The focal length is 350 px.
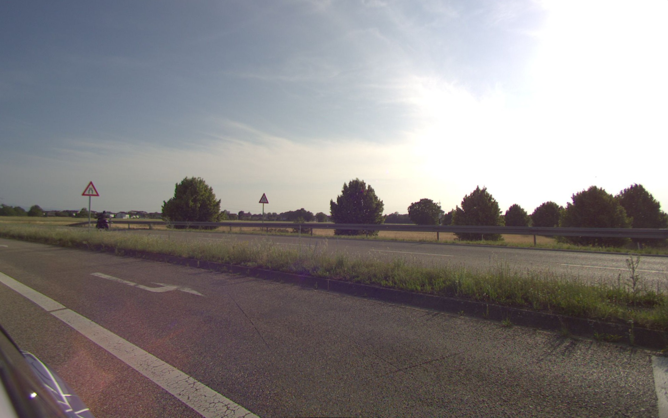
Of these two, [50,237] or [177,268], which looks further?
[50,237]

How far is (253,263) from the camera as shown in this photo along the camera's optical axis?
8172mm

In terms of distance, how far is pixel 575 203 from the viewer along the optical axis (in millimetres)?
36993

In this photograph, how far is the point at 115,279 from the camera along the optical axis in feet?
26.3

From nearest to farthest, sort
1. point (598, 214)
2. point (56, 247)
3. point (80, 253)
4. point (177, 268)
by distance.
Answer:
point (177, 268) < point (80, 253) < point (56, 247) < point (598, 214)

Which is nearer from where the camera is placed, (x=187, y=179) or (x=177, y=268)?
(x=177, y=268)

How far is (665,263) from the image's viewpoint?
918 centimetres

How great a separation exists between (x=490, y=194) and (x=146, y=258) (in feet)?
98.1

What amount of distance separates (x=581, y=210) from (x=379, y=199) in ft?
72.9

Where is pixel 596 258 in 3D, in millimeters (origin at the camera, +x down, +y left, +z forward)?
(1418, -7636, 9907)

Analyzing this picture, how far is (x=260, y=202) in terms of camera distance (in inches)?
983

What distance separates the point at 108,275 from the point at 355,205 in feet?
77.9

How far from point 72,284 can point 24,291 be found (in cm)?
78

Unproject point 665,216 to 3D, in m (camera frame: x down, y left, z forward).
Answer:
(1.05, -44.31, 45.75)

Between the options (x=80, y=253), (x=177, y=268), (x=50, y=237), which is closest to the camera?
(x=177, y=268)

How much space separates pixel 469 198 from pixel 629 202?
30280 mm

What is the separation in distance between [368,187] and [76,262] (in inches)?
946

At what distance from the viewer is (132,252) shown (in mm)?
12440

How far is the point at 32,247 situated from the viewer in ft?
54.4

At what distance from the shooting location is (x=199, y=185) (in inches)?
1442

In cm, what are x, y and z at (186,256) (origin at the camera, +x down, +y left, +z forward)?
(143, 428, 1047)

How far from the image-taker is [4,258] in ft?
41.1

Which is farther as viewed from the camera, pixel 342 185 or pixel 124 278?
pixel 342 185
